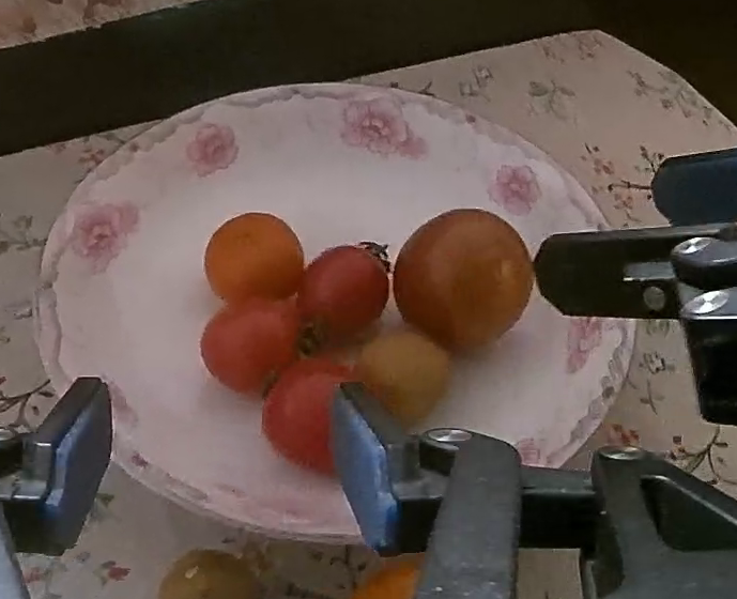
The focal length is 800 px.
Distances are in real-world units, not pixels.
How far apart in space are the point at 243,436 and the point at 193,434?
0.58 inches

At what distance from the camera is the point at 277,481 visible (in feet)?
0.695

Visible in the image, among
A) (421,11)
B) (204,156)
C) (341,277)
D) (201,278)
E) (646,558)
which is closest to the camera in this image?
(646,558)

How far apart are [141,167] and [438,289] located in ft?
0.383

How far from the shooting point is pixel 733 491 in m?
0.234

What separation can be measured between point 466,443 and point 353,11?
0.867 ft

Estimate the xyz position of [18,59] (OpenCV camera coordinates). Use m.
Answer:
(-0.136, -0.094, 0.282)

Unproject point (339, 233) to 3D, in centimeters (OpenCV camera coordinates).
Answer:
(-1.0, -2.3, 28.5)

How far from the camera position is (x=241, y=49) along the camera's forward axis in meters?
0.324

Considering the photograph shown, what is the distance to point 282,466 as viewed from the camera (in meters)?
0.219

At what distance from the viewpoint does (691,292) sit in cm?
13.8

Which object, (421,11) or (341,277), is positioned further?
(421,11)

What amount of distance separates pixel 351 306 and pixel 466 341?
0.120ft

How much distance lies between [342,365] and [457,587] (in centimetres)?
14.7

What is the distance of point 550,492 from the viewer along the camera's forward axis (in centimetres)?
10.3

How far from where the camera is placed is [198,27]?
30.8cm

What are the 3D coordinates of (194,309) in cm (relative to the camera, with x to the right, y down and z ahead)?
(-5.7, 0.4, 25.7)

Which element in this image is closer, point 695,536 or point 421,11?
point 695,536

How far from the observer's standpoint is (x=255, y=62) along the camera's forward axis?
33.1cm

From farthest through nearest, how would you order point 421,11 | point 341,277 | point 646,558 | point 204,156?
point 421,11 → point 204,156 → point 341,277 → point 646,558

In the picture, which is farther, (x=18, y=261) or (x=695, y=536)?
(x=18, y=261)

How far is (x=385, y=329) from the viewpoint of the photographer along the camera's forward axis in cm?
24.1

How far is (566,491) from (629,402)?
0.540 feet
